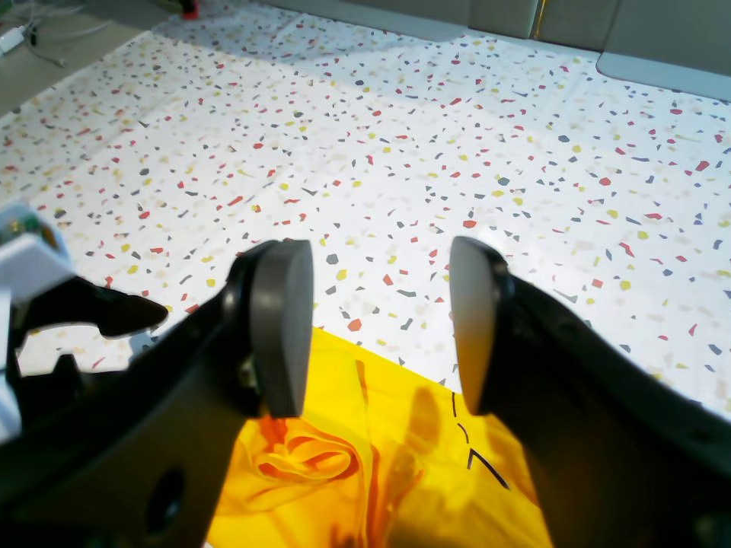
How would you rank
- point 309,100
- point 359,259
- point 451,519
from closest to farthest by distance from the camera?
1. point 451,519
2. point 359,259
3. point 309,100

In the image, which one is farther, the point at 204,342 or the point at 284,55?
the point at 284,55

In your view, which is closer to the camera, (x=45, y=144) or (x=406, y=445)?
(x=406, y=445)

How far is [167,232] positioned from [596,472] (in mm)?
527

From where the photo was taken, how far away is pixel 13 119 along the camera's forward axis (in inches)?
27.03

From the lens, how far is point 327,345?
392 millimetres

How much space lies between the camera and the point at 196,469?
0.073 meters

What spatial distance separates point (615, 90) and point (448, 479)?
1.853ft

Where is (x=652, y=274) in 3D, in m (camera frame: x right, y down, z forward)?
(0.285, 0.000, 0.405)

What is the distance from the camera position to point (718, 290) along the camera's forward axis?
0.389m

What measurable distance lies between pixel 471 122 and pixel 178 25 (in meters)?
0.618

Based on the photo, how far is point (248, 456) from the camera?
333 mm

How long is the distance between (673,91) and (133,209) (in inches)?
29.08

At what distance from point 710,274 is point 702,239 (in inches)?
1.73

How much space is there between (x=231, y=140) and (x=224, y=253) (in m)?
0.203

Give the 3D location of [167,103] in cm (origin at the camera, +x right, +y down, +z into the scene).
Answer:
(-31.1, -26.7, 66.3)

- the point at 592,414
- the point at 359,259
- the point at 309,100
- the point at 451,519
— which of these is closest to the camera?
the point at 592,414

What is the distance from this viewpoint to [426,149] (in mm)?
536

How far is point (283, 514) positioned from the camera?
313mm

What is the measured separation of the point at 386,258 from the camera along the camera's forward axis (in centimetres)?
44.6

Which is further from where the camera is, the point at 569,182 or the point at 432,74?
the point at 432,74

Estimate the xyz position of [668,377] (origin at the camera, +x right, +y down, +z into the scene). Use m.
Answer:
(0.259, 0.088, 0.348)

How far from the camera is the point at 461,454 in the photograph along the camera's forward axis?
0.324 m
